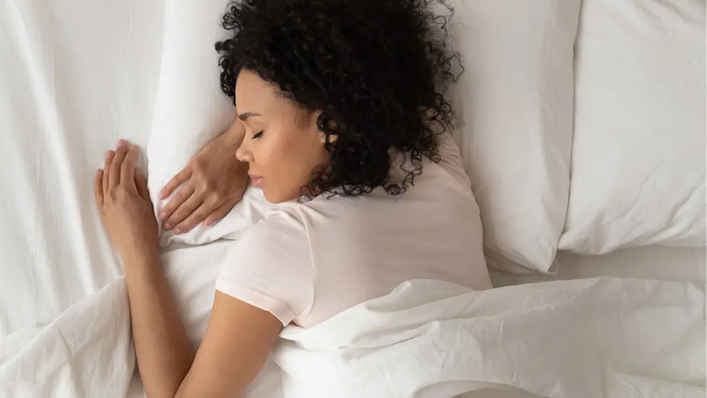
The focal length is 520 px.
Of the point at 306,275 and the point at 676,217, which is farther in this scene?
the point at 676,217

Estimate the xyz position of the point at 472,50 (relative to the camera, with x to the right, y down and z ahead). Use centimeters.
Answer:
(22, -27, 95)

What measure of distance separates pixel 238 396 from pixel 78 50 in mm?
708

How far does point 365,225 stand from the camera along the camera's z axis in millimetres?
777

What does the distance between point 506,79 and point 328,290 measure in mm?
503

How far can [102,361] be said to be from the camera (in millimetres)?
843

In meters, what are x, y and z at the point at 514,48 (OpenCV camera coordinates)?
(0.29, -0.27, 0.94)

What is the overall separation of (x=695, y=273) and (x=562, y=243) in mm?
286

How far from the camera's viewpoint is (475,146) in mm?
970

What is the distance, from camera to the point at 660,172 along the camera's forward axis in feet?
2.96

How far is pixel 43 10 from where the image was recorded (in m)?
0.97

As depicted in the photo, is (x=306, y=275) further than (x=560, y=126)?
No

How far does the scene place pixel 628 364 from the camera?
0.86m

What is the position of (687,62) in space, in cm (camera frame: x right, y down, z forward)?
(57, -23, 89)

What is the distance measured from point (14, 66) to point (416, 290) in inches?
33.0

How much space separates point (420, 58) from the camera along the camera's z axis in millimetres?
880

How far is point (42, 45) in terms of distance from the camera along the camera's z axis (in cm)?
96

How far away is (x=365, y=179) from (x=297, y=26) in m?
0.26

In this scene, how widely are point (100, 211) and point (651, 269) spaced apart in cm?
107

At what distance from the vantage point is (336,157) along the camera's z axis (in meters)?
0.83

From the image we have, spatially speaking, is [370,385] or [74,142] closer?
[370,385]
